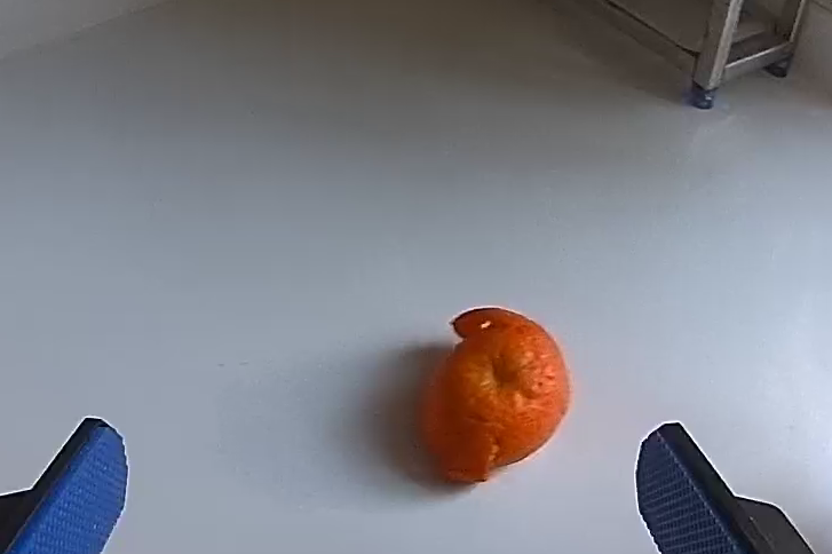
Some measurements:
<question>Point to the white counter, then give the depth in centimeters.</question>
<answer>(269, 204), 24.2 cm</answer>
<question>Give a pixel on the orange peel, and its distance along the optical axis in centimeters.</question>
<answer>(494, 393), 16.1 cm</answer>
